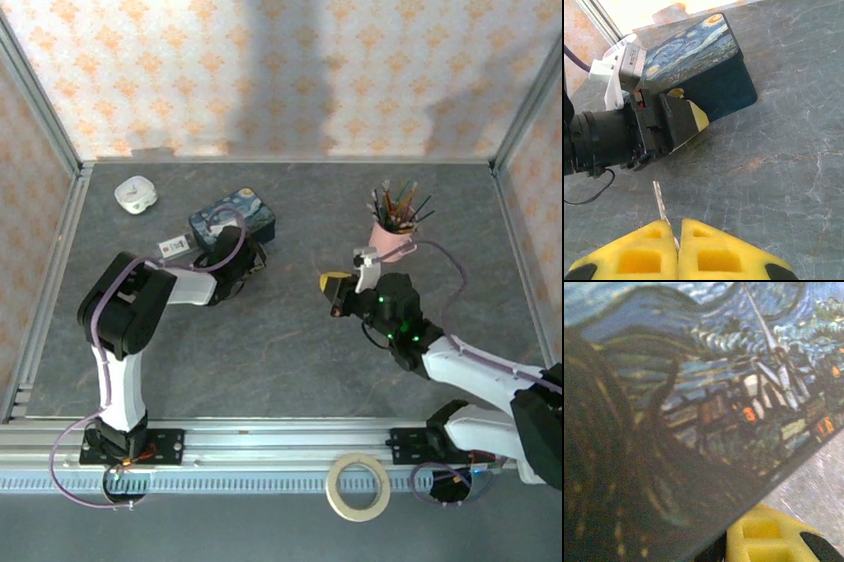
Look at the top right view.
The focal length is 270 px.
point (755, 114) depth value ... 33.1 cm.
dist point (575, 249) to point (795, 106) ... 31.2 cm.
point (640, 216) depth (from camera) ... 31.2 cm.
point (575, 249) depth (from camera) ... 32.4 cm.
camera-to-point (791, 193) distance ... 25.1 cm.
depth of point (742, 201) ... 26.7 cm.
